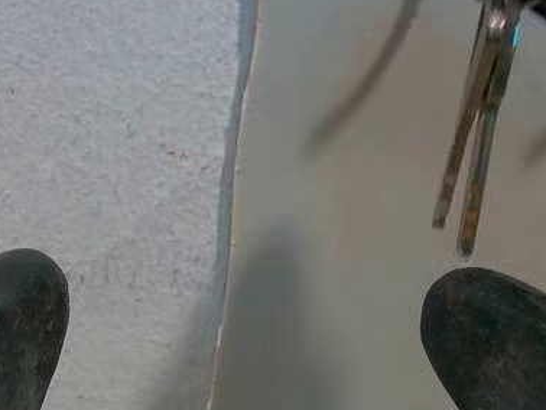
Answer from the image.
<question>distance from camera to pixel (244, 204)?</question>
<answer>7 inches</answer>
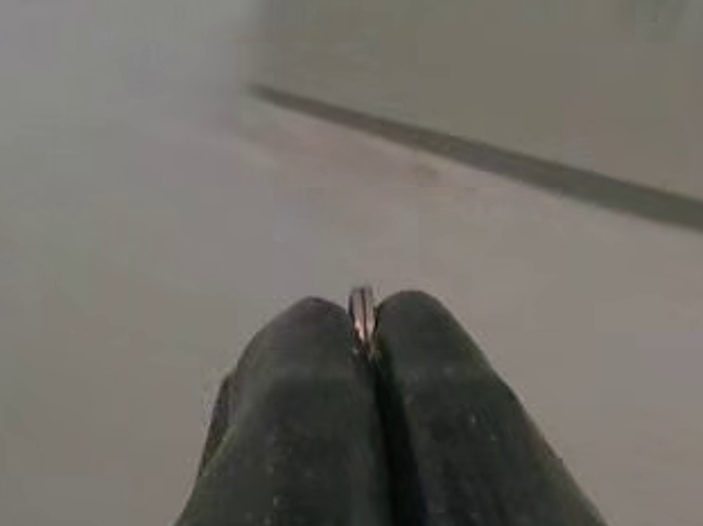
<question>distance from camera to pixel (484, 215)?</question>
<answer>16 inches</answer>
